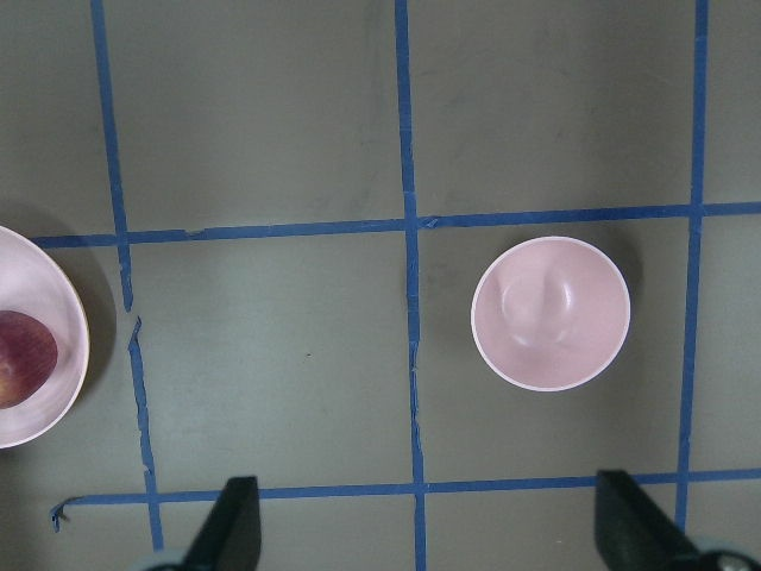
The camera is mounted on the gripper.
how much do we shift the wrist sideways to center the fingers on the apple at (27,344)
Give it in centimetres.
29.2 centimetres to the left.
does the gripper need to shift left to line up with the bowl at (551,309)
Nope.
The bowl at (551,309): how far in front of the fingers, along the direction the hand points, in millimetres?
About 306 millimetres.
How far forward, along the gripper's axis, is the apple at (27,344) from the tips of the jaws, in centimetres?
About 26.7 centimetres.
